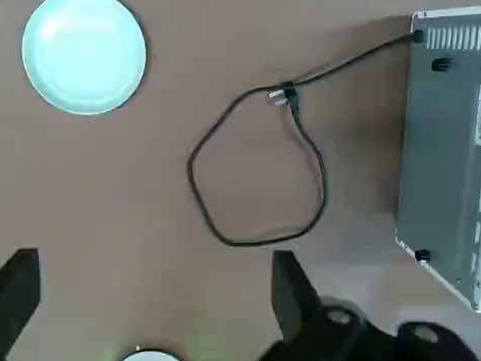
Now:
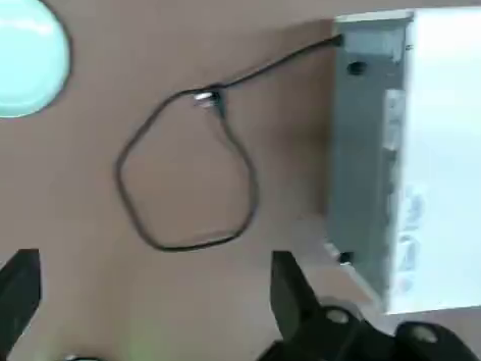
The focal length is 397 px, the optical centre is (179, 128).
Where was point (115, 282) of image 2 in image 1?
[185, 276]
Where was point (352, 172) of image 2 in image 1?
[432, 169]
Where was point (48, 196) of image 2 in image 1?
[122, 191]
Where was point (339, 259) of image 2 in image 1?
[415, 257]
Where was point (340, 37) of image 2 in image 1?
[420, 33]
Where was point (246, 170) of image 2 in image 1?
[316, 167]
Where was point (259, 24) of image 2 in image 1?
[333, 22]
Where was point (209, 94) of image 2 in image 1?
[281, 91]
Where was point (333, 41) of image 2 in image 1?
[412, 37]
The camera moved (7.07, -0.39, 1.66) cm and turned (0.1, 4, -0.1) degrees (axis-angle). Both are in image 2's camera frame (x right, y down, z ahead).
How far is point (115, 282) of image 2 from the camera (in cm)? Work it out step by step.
In image 1: (185, 276)
Lens distortion: small
With the camera's turn undone = (185, 276) rotated by (-0.1, -4, 0.1) degrees = (157, 277)
Disparity in x = 157 − 115 = 42 px
Pixels from centre = 157 − 179 = -22 px
Depth = (focal length × move right − pixels from centre × move ahead) / disparity = (397 × 7.07 − (-22) × 1.66) / 42 = (2806.79 − (-36.52)) / 42 = 2843.31 / 42 = 67.7 cm
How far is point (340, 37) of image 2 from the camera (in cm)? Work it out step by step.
In image 1: (420, 33)
Lens distortion: small
With the camera's turn undone = (420, 33) rotated by (-0.1, -4, 0.1) degrees = (384, 38)
Disparity in x = 384 − 340 = 44 px
Pixels from centre = 384 − 179 = 205 px
Depth = (focal length × move right − pixels from centre × move ahead) / disparity = (397 × 7.07 − 205 × 1.66) / 44 = (2806.79 − 340.3) / 44 = 2466.49 / 44 = 56.1 cm
